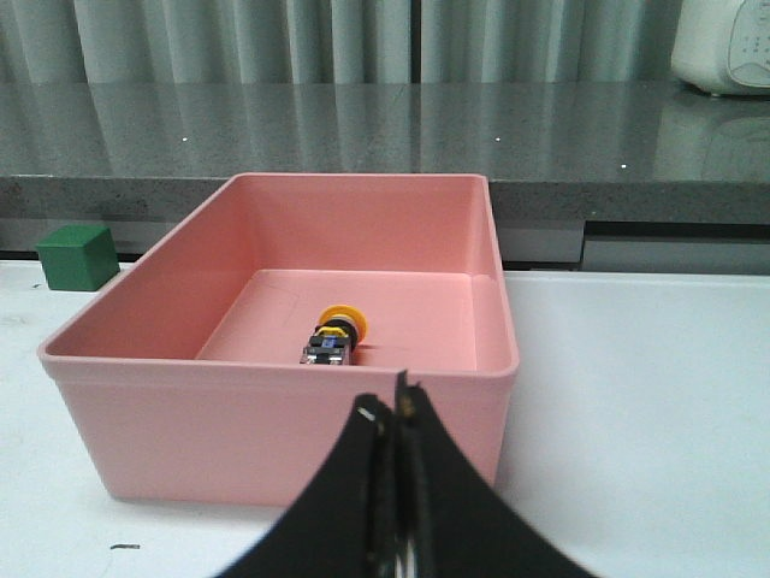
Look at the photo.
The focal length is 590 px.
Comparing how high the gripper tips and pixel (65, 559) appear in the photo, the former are higher.
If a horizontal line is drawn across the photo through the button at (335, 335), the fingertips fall below it.
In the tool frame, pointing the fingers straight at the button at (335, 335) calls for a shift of 1 inch to the left and 5 inches down.
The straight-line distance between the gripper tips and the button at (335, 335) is 12 inches.
